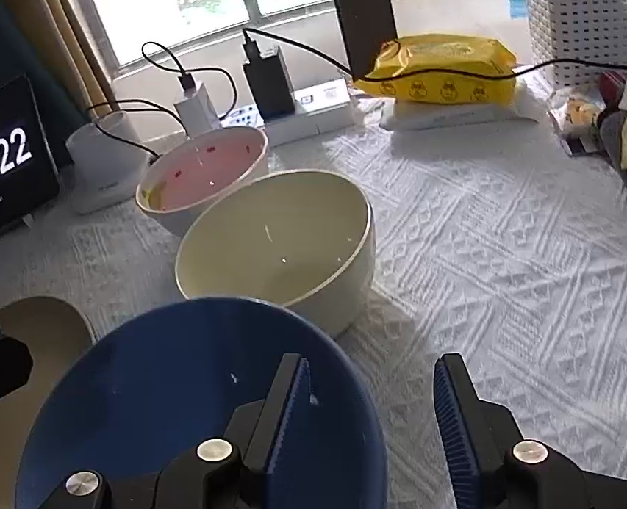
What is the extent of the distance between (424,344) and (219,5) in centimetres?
197.8

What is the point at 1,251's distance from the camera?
19.14 inches

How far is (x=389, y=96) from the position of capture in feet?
1.337

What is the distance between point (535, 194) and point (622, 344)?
140 mm

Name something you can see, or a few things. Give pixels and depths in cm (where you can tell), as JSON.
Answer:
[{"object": "pink-lined bowl", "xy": [201, 170], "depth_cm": 41.1}, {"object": "tan plate", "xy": [31, 340]}, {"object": "yellow wipes pack", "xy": [442, 71], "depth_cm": 36.1}, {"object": "blue bowl", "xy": [157, 427], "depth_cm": 21.1}, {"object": "white basket", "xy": [583, 18], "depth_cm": 31.1}, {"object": "cream bowl", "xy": [277, 244], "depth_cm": 31.1}]

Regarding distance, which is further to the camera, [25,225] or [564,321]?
[25,225]

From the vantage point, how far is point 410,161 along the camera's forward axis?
379 mm

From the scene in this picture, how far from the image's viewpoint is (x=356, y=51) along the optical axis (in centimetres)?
54.8

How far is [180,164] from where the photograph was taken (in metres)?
0.404

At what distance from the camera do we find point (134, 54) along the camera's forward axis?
191.6 cm

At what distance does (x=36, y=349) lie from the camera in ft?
1.037

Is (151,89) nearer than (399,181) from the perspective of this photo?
No

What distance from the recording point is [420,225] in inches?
12.57

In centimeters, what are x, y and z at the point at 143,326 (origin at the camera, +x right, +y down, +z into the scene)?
(-8.3, 3.5, 20.7)

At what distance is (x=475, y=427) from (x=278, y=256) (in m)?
0.240

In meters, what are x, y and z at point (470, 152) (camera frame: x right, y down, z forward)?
(0.132, -0.088, 0.363)

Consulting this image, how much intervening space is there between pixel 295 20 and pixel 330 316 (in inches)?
74.19

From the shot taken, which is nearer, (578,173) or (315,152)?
(578,173)
